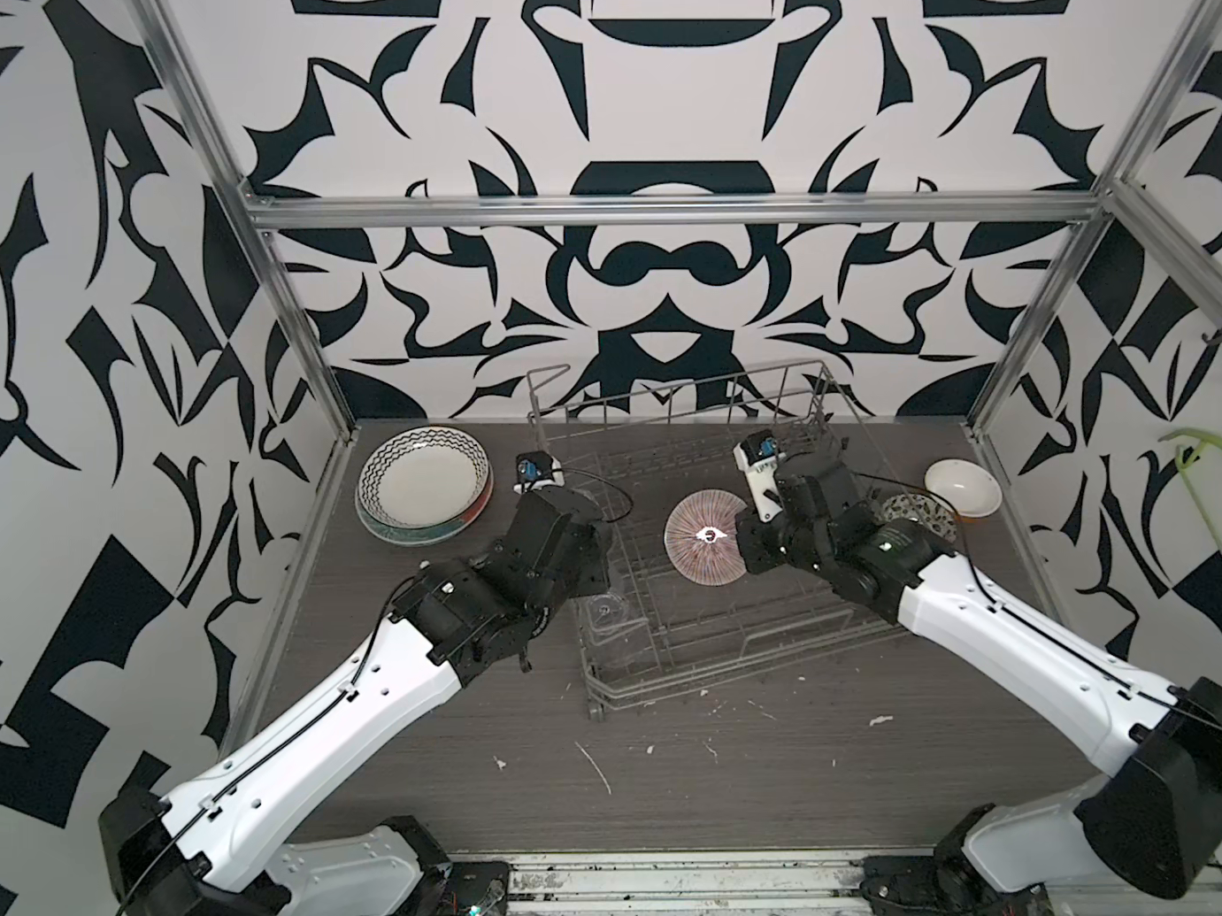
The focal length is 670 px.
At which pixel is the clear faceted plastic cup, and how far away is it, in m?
(606, 639), 0.734 m
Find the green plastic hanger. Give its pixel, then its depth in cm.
(1182, 455), 80.1 cm
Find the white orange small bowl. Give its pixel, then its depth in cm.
(966, 488), 110.4 cm
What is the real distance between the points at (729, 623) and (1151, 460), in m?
0.589
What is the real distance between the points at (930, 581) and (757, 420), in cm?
76.3
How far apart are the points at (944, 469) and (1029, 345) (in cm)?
26.0
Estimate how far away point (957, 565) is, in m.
0.549
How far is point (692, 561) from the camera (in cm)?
82.7
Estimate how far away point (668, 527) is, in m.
0.796
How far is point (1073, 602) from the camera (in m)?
1.041
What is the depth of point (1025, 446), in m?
1.124
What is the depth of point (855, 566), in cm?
57.4
